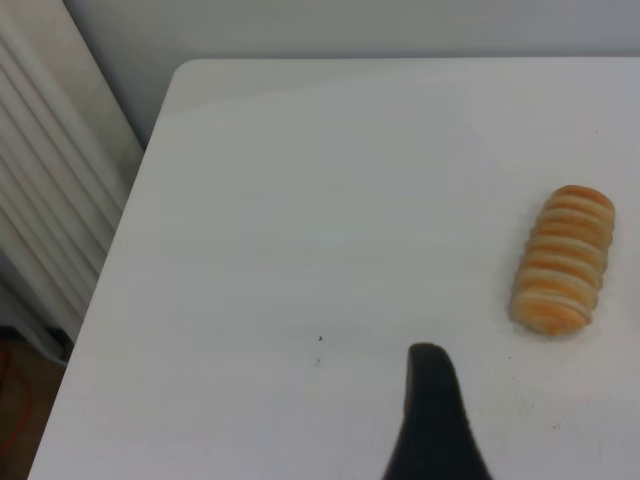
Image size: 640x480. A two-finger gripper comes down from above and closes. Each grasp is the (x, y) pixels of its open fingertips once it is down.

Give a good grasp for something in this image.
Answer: [[511, 250], [615, 277]]

